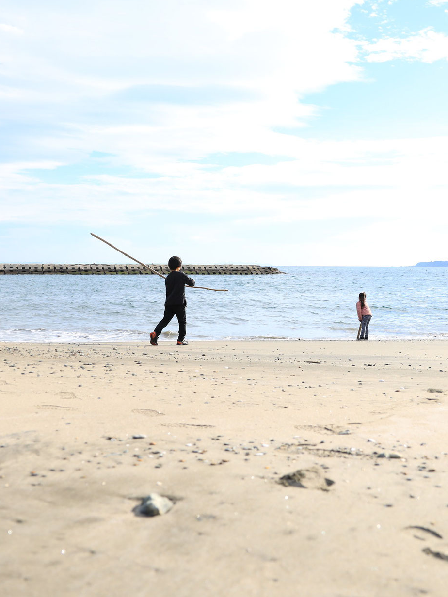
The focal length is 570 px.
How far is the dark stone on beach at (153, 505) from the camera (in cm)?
314.6
